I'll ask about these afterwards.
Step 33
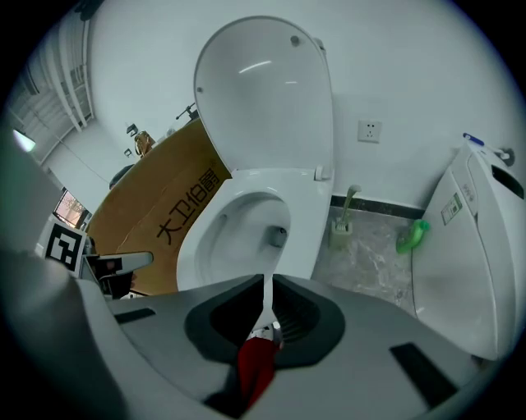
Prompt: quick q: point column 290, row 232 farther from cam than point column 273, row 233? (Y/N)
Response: N

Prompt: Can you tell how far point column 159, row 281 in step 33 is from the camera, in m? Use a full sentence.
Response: Looking through the camera, point column 159, row 281 in step 33 is about 0.343 meters away.

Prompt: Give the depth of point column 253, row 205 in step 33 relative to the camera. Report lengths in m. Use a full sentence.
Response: The scene depth at point column 253, row 205 in step 33 is 0.458 meters.

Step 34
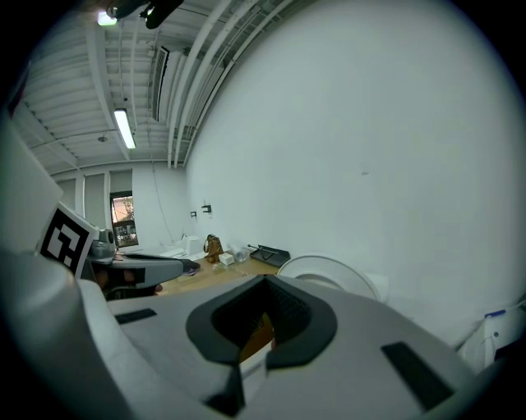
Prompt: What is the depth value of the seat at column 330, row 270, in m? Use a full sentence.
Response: By my estimate, the seat at column 330, row 270 is 0.283 meters from the camera.

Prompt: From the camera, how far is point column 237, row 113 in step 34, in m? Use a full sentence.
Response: Measured from the camera, point column 237, row 113 in step 34 is 0.883 meters away.

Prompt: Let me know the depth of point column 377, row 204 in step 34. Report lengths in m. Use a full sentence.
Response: The distance between the lens and point column 377, row 204 in step 34 is 0.337 meters.

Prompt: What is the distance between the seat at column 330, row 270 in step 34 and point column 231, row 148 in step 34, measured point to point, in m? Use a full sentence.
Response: Point column 231, row 148 in step 34 lies at a distance from the seat at column 330, row 270 in step 34 of about 1.119 meters.

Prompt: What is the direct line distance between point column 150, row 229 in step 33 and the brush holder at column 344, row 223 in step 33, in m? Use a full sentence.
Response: As the crow flies, point column 150, row 229 in step 33 to the brush holder at column 344, row 223 in step 33 is 0.759 meters.

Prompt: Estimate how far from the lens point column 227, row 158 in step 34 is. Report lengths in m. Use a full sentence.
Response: Point column 227, row 158 in step 34 appears at a camera distance of 1.063 meters.

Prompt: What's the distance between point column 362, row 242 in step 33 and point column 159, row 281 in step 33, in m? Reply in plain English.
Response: Straight-line distance, point column 362, row 242 in step 33 to point column 159, row 281 in step 33: 0.900 meters.

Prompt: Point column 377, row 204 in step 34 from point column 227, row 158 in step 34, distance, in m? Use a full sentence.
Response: A straight line from point column 377, row 204 in step 34 to point column 227, row 158 in step 34 would be 1.126 meters long.

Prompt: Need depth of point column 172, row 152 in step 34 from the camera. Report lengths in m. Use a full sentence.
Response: Along the camera's viewing axis, point column 172, row 152 in step 34 is 2.335 meters out.

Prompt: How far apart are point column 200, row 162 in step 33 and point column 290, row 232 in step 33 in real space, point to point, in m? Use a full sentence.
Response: The vector from point column 200, row 162 in step 33 to point column 290, row 232 in step 33 has a length of 0.435 meters.

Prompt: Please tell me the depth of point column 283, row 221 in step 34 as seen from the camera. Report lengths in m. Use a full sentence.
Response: Looking through the camera, point column 283, row 221 in step 34 is about 0.665 meters away.

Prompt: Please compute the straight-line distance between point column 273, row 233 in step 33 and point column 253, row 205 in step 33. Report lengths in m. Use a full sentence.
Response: In the real scene, point column 273, row 233 in step 33 and point column 253, row 205 in step 33 are separated by 0.155 meters, point to point.

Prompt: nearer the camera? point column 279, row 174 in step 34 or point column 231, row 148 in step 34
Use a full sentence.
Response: Of point column 279, row 174 in step 34 and point column 231, row 148 in step 34, the shallower in depth is point column 279, row 174 in step 34.

